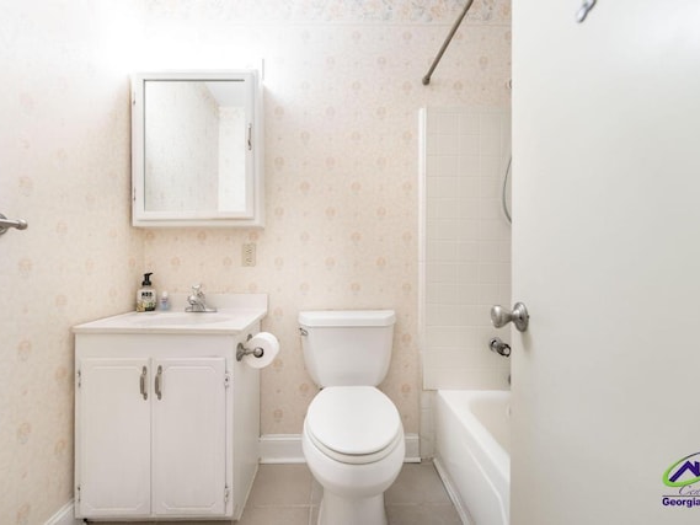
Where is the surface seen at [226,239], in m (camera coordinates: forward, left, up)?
(1.68, 0.62, 0.12)

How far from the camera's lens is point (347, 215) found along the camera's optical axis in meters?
1.70

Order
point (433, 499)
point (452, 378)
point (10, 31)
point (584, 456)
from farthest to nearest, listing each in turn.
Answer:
point (452, 378) → point (433, 499) → point (10, 31) → point (584, 456)

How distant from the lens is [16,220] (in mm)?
954

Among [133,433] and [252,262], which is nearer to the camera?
[133,433]

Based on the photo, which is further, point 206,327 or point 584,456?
point 206,327

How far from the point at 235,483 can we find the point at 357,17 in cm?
215

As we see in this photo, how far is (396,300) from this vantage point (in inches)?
67.4

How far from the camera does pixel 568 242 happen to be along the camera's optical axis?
565 millimetres

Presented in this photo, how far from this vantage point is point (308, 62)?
5.55 feet

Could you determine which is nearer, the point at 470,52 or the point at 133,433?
the point at 133,433

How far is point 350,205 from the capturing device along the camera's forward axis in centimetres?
170

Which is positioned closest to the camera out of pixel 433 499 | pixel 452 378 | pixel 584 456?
pixel 584 456

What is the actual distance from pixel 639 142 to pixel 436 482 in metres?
1.58

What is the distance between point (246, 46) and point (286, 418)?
6.19ft

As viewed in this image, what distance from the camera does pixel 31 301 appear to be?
104 centimetres

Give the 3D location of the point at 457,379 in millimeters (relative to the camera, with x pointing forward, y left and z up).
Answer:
(1656, -520, -571)

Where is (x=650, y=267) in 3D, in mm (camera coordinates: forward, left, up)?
(416, -363, -6)

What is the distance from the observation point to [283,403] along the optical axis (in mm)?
1691

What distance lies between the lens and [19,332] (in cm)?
100

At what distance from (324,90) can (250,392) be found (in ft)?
4.88

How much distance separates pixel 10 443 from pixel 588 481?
4.76 ft

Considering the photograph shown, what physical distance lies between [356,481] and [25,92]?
1.56 m
